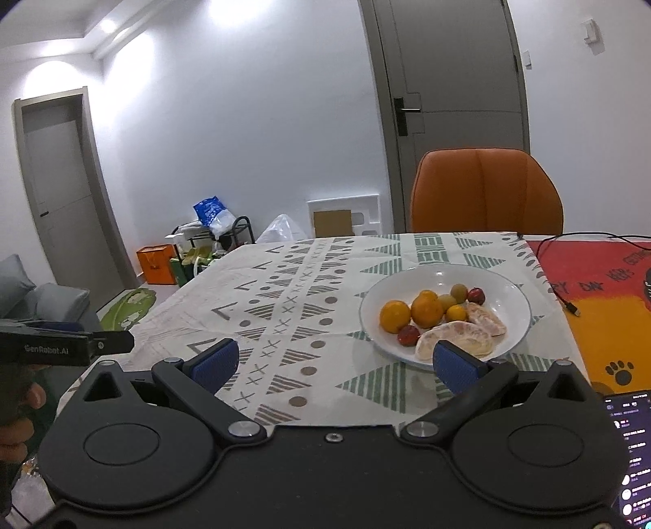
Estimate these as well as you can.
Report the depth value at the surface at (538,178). Around 0.710 meters.
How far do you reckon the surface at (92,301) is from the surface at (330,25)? Around 2.853 meters, point to point.
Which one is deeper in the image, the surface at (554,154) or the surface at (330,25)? Probably the surface at (330,25).
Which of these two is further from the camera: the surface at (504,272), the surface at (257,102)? My answer is the surface at (257,102).
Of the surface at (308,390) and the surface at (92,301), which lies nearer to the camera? The surface at (308,390) sits closer.
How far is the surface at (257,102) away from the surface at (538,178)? It's about 1.674 meters.
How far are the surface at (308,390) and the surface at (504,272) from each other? Looks like 0.352 meters.
